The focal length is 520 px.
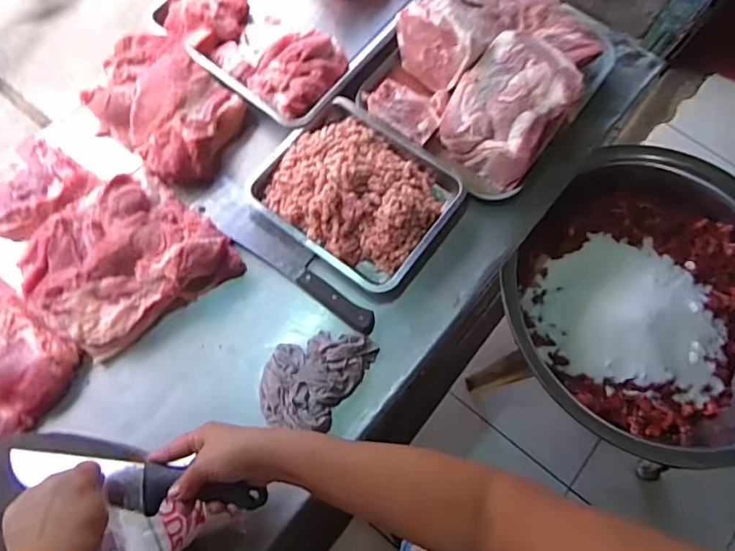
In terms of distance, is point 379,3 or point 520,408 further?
point 520,408

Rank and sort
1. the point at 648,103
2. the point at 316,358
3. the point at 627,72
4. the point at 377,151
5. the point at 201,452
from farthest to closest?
1. the point at 648,103
2. the point at 627,72
3. the point at 377,151
4. the point at 316,358
5. the point at 201,452

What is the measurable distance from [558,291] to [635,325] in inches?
5.77

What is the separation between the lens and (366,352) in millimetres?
797

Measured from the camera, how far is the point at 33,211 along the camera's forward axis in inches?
32.19

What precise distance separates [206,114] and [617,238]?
0.815 m

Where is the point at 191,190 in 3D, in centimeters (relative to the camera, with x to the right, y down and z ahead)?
(-30.0, -14.6, 89.0)

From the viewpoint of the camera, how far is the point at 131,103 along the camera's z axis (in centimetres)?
86.9

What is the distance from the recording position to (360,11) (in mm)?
1021

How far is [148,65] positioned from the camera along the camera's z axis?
0.911 m

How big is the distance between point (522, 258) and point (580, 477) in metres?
0.658

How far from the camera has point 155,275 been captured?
777 millimetres

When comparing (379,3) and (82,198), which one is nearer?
(82,198)

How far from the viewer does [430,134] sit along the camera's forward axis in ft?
2.975

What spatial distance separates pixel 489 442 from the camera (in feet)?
4.612

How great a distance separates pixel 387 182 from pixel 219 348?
0.374 metres

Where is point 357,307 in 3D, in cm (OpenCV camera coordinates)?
(-1.6, 5.1, 81.1)

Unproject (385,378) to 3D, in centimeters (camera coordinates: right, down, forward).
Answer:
(2.8, 15.9, 80.3)

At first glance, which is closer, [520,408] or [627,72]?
[627,72]

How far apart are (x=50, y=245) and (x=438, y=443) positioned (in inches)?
41.10

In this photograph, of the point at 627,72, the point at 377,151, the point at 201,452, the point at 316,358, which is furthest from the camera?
the point at 627,72

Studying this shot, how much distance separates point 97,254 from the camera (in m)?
0.783

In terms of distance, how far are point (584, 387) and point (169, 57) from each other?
94.6 centimetres
